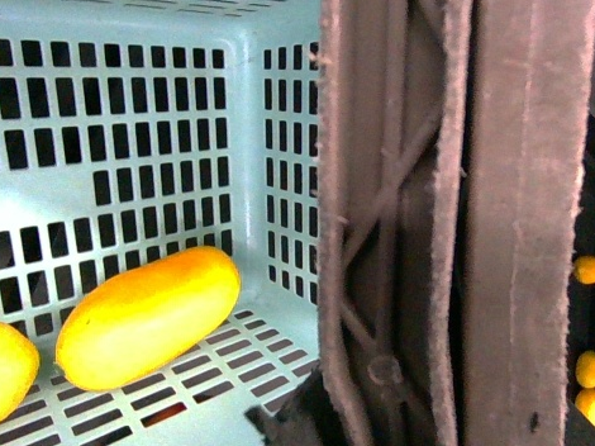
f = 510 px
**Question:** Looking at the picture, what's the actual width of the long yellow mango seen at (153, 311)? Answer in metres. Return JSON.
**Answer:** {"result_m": 0.057}

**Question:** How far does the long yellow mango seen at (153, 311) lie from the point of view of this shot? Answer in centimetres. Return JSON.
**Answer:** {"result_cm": 28.2}

